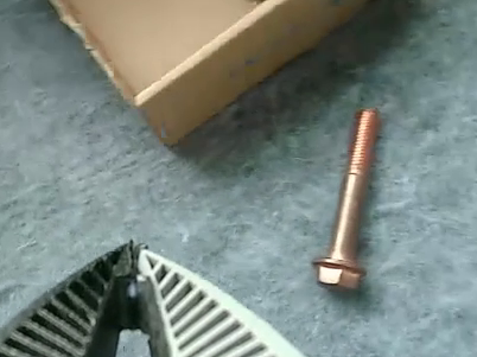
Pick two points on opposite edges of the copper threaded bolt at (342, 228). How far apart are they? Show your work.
Real span ≈ 6.1 cm
Endpoints: (337, 287), (351, 139)
Span in pixels = √((351 − 337)² + (287 − 139)²) = 149 px
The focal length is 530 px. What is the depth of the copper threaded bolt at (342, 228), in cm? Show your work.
Depth = focal length × real span ÷ span in pixels = 530 × 6.1 ÷ 149 = 21.7 cm
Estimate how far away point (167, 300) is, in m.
0.109
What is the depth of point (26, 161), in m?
0.264
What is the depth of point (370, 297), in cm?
20.7
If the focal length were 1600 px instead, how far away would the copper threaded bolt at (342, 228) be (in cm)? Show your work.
Depth = focal length × real span ÷ span in pixels = 1600 × 6.1 ÷ 149 = 65.5 cm
